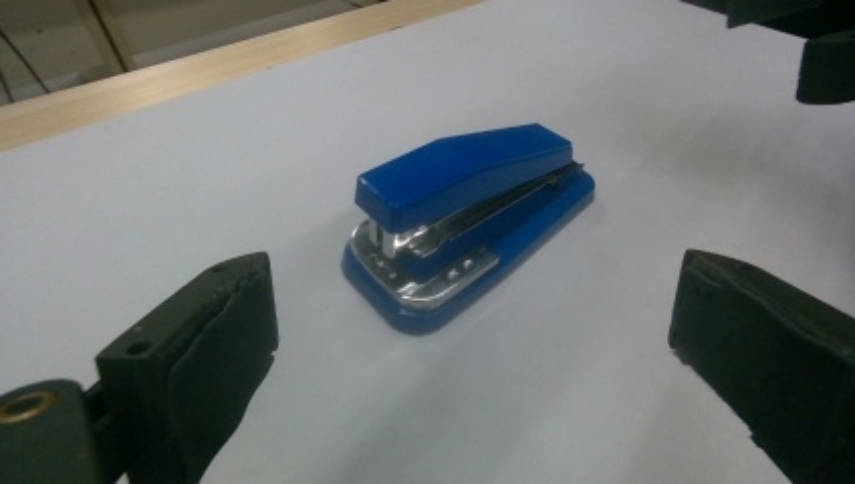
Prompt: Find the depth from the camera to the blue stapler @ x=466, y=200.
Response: around 16.8 centimetres

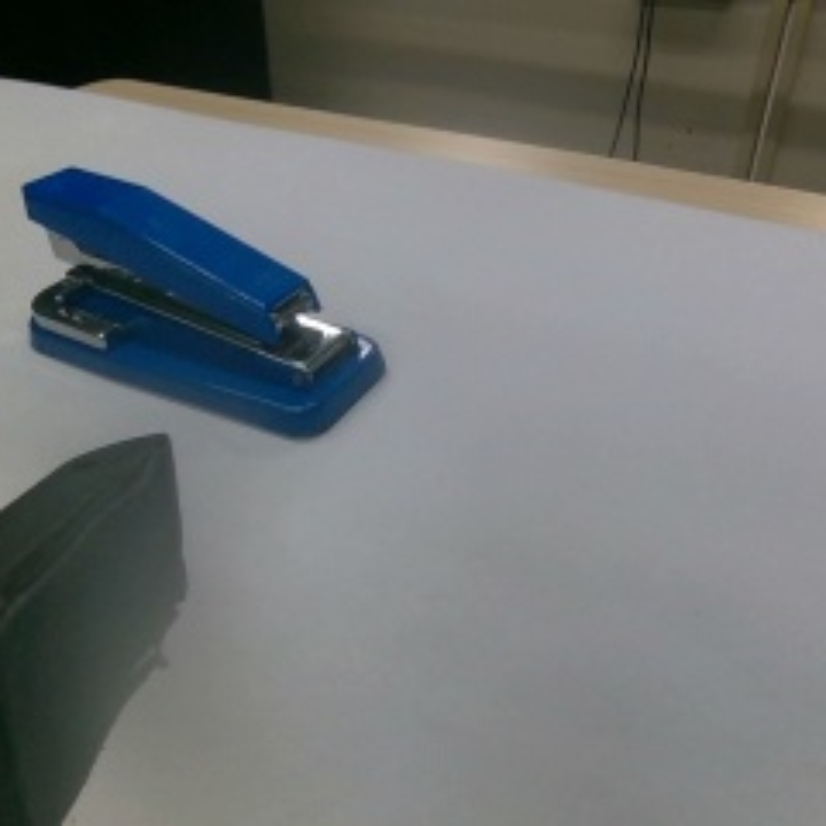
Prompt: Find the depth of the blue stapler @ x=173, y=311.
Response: around 25.3 centimetres

